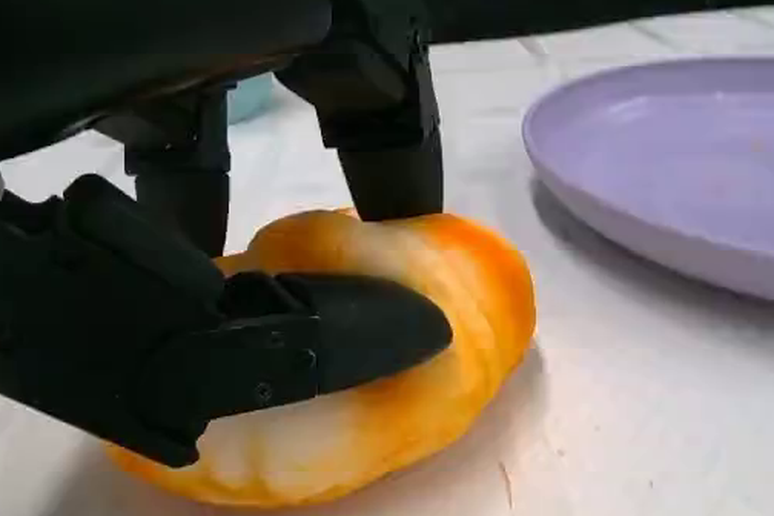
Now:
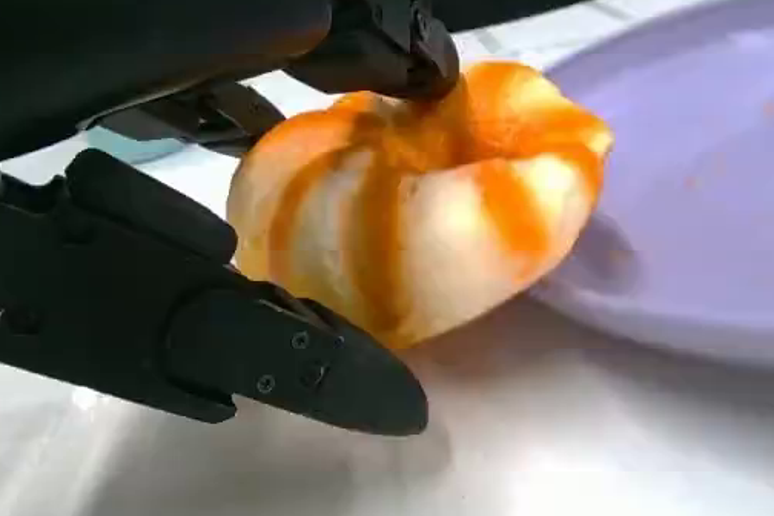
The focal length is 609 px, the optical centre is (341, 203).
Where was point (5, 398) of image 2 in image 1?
hidden
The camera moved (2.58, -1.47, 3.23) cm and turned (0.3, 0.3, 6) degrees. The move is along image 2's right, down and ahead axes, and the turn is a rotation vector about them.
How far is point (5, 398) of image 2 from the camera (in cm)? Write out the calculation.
Same point in image 1: hidden, so can't triangulate
Depth ≈ 16.8 cm
